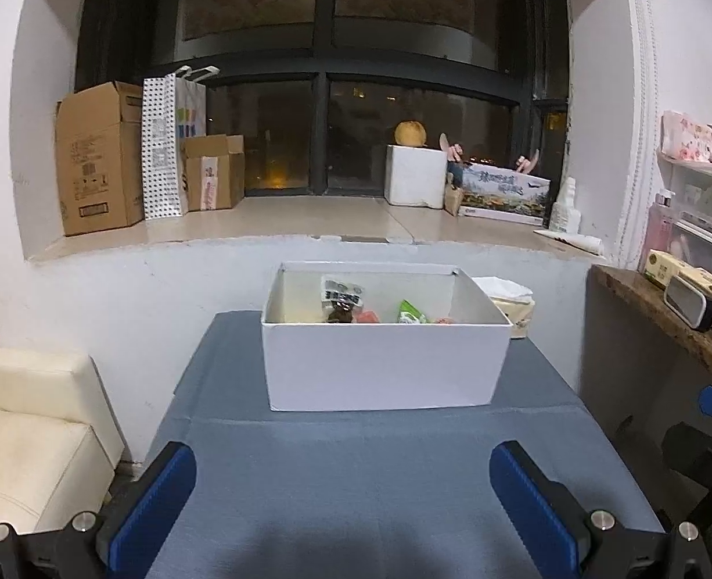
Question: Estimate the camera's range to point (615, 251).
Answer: 73.9 centimeters

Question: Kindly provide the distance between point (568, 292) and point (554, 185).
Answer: 42.5 centimeters

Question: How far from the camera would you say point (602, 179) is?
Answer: 76.4 centimeters

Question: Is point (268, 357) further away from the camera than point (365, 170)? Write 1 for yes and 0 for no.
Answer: 0

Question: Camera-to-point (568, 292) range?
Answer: 76.6 centimeters

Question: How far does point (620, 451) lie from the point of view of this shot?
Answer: 100.5 centimeters

